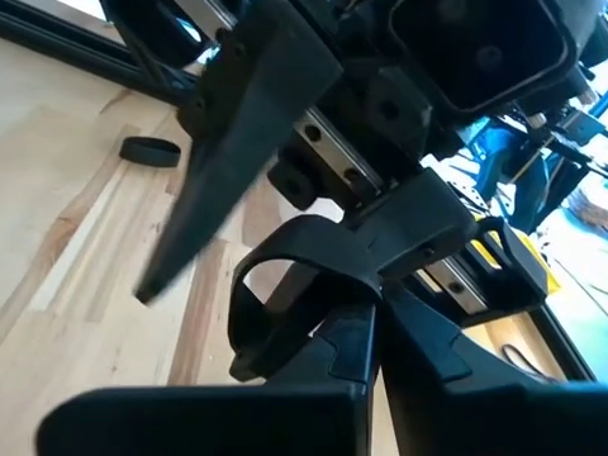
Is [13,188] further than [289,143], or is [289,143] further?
[13,188]

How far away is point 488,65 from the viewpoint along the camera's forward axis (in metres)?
0.12

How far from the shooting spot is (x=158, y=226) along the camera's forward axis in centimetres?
35.2

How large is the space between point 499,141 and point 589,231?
1982 millimetres

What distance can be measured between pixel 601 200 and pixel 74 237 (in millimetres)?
4880

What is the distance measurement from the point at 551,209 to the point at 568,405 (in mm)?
3445

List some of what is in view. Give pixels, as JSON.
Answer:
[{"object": "black rubber band", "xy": [289, 298]}]

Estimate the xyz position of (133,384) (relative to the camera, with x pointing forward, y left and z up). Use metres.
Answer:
(0.245, 0.097, -0.090)

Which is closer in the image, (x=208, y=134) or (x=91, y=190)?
(x=208, y=134)

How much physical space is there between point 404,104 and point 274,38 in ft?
0.16

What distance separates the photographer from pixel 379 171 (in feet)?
0.47

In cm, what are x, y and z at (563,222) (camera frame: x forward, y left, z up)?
(381.5, -255.2, 5.7)

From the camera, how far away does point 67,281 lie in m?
0.28

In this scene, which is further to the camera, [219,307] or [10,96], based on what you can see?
[10,96]

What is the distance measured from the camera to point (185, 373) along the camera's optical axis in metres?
0.26

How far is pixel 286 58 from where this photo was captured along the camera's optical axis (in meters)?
0.11

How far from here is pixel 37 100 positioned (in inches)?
16.37

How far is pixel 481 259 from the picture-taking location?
0.515ft
